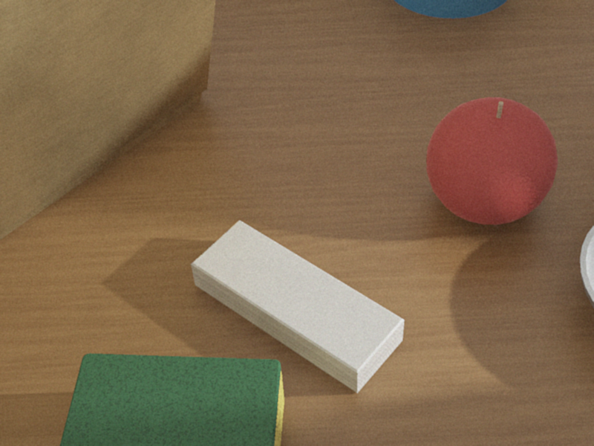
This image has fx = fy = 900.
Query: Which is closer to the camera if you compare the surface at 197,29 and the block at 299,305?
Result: The block at 299,305.
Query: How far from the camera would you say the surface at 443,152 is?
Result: 0.502 meters.
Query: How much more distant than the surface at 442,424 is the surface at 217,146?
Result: 0.138 meters.
